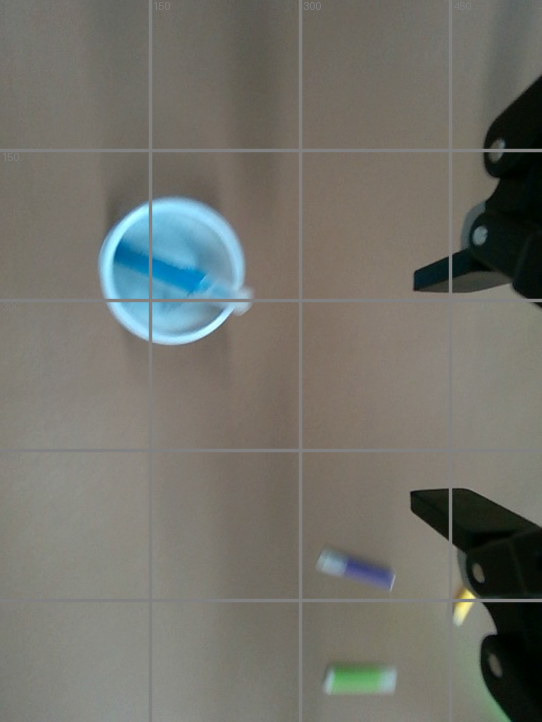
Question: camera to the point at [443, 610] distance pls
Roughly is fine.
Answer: Approximately 66 cm.

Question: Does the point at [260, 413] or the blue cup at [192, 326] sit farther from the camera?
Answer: The point at [260, 413].

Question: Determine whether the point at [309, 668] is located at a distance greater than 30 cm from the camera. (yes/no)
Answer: Yes.

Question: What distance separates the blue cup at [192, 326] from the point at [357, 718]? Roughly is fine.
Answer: Approximately 67 cm.

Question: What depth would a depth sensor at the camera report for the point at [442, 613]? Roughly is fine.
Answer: Approximately 66 cm.

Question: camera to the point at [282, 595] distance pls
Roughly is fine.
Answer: Approximately 52 cm.

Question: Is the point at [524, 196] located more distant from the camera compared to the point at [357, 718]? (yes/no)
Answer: No.

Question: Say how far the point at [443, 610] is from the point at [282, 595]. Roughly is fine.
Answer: Approximately 30 cm.

